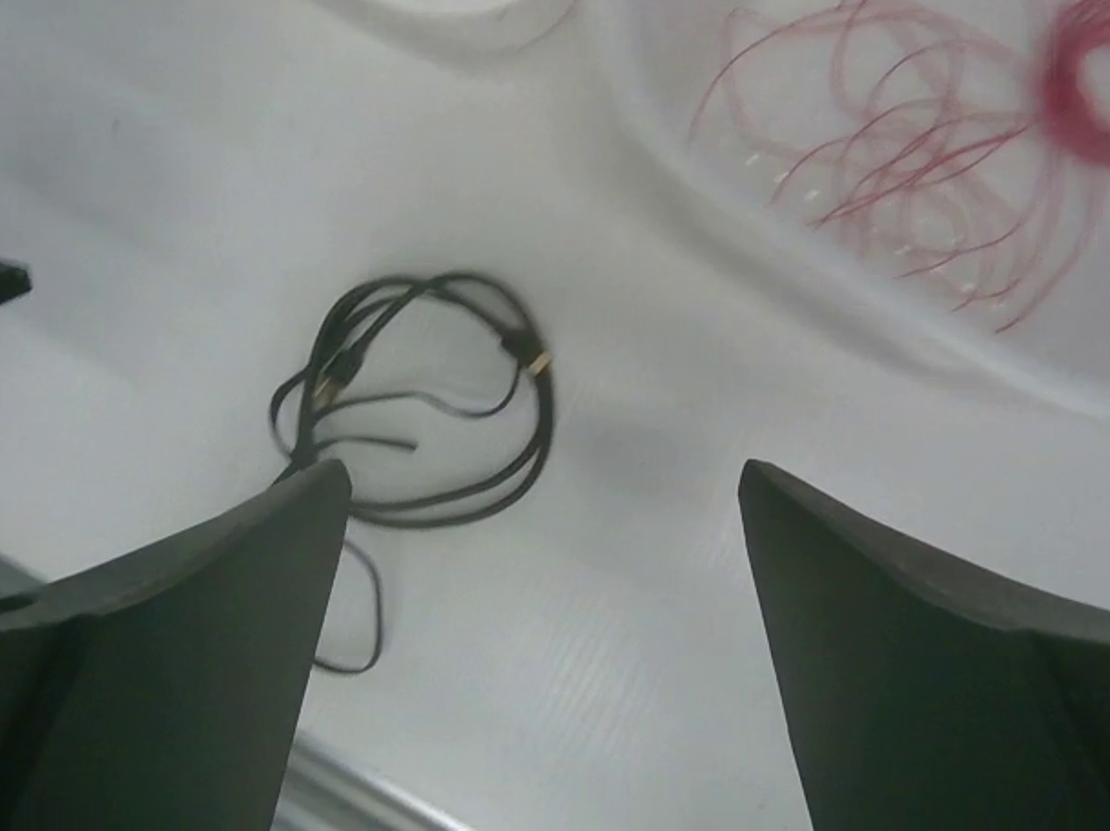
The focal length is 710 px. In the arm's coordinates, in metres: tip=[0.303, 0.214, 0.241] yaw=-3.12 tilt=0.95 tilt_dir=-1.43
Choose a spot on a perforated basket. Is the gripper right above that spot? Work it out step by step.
Perforated basket: at (493, 6)
Spot straight below the gripper: (614, 462)
Error right in the image ≈ -0.046 m
Error up in the image ≈ 0.201 m
Image right, in the arm's axes = (cos(yaw), sin(yaw)) = (cos(-3.12), sin(-3.12)) = (-1.000, -0.022)
Image up, in the arm's axes = (-sin(yaw), cos(yaw)) = (0.022, -1.000)
Move = error right · image right + error up · image up = -0.046 · (-1.000, -0.022) + 0.201 · (0.022, -1.000) = (0.050, -0.200) m
New position = tip + move = (0.303, 0.214) + (0.050, -0.200) = (0.353, 0.014) m
Length of the move = √(0.050² + (-0.200)²) = 0.206 m
Lined up (within 0.02 m)? 0.206 ≥ 0.02, so no
